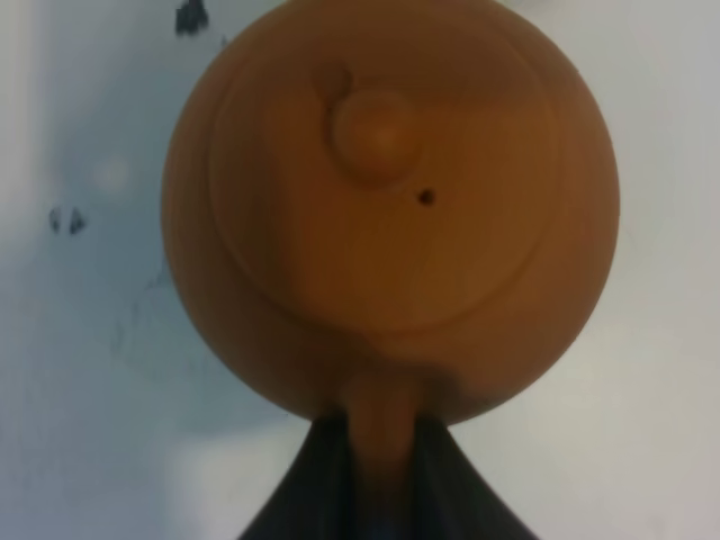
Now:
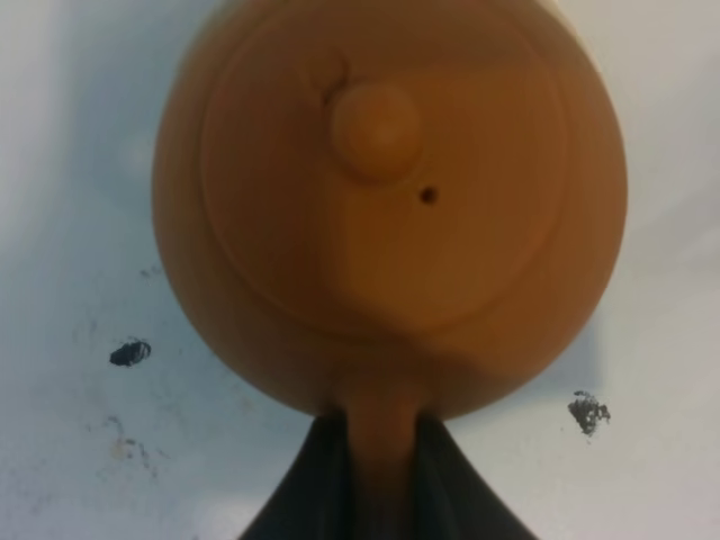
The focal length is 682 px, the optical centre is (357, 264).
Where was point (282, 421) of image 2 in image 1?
out of view
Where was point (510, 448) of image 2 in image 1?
out of view
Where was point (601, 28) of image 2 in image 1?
out of view
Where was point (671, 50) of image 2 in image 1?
out of view
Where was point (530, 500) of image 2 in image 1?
out of view
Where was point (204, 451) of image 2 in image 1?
out of view
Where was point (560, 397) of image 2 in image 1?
out of view
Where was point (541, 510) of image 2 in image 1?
out of view
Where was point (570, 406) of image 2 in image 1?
out of view
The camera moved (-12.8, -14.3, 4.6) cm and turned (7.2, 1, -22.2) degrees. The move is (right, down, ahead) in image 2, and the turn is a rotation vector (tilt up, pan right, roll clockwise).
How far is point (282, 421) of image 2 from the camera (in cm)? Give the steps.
Match in image 1: out of view, so can't triangulate
Depth by eye: about 15.9 cm
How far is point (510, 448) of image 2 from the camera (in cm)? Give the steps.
Match in image 1: out of view, so can't triangulate
Depth by eye: about 15.5 cm
